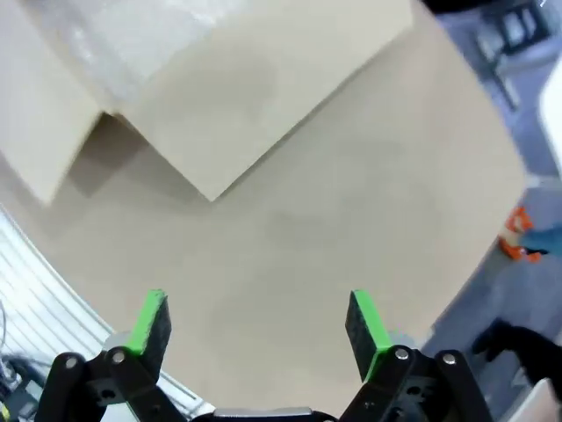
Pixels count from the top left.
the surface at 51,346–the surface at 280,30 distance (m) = 0.610
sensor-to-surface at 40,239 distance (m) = 0.295
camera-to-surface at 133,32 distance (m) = 0.285
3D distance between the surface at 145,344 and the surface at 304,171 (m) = 0.284
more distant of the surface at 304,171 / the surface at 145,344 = surface at 304,171
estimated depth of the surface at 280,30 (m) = 0.249
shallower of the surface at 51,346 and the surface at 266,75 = surface at 266,75
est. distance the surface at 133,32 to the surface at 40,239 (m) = 0.258
